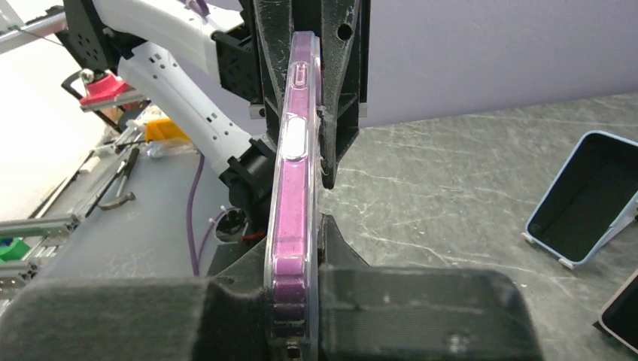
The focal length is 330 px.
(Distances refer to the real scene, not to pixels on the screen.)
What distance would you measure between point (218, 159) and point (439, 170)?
37.6cm

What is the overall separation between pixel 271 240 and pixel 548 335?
40.9 cm

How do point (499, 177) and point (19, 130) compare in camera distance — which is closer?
point (499, 177)

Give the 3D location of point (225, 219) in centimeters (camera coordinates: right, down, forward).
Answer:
(-18.2, 7.5, 59.8)

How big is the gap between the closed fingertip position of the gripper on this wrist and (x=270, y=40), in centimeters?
9.4

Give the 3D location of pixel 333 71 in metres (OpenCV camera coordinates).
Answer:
(0.004, -0.054, 0.164)

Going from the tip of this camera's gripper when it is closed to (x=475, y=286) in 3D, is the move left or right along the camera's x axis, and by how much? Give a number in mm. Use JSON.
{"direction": "right", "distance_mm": 21}

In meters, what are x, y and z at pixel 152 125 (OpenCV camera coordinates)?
(-0.463, -0.142, 0.871)

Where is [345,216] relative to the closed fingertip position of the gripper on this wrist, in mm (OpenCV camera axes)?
(41, 44, 404)

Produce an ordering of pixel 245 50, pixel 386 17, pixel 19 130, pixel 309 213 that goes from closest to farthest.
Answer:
pixel 309 213
pixel 245 50
pixel 386 17
pixel 19 130

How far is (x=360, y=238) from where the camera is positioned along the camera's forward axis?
51.1cm

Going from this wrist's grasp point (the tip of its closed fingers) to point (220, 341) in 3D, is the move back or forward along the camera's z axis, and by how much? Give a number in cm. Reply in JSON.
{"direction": "back", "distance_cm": 11.1}

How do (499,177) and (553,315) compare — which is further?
(499,177)

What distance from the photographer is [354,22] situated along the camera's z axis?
0.552ft

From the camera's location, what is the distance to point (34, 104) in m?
2.543

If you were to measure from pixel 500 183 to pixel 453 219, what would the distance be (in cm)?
11.0

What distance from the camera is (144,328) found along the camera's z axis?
0.031 m

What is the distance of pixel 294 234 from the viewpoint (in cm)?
7.2

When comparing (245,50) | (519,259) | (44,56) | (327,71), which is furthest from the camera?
(44,56)

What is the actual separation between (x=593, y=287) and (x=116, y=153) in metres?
1.166

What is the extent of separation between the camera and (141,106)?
1322mm

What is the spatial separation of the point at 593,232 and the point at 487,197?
0.512ft

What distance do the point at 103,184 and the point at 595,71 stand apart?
1100 millimetres

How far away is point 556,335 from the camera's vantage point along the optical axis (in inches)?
13.75

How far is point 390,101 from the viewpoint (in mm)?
716

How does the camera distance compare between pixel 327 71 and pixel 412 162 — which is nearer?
pixel 327 71

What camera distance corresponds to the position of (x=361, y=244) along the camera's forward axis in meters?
0.500
